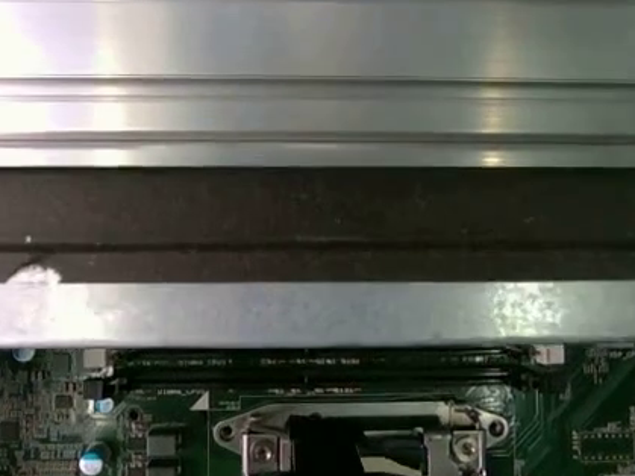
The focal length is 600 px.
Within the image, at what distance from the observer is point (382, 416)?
21.2 centimetres

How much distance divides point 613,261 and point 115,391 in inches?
6.81

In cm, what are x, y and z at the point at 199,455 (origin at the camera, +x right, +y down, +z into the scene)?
(-4.1, 7.5, 20.8)

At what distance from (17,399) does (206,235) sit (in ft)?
0.586

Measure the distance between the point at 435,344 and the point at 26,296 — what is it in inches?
1.68

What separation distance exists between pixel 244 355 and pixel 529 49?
16.6 centimetres

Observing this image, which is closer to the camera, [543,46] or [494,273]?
[494,273]

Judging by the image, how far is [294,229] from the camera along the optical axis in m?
0.062

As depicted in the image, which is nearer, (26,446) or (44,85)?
(26,446)

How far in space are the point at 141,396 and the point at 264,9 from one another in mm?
155

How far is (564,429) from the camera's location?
219 mm

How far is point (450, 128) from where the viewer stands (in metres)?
0.248

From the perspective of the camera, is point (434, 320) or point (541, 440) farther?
point (541, 440)

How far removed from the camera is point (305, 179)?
62 mm

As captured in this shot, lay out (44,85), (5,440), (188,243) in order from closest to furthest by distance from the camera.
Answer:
(188,243) → (5,440) → (44,85)

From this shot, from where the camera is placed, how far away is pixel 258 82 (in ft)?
0.801

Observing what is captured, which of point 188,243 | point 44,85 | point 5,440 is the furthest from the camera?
point 44,85

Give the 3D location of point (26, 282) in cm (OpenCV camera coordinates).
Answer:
(-3.0, 0.5, 6.0)

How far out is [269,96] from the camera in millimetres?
245

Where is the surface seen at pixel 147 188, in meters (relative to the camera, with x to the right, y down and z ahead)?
(-0.017, -0.005, 0.060)

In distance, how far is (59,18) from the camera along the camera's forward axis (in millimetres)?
230

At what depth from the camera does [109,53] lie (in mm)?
232

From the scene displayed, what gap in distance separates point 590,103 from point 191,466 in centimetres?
21.1
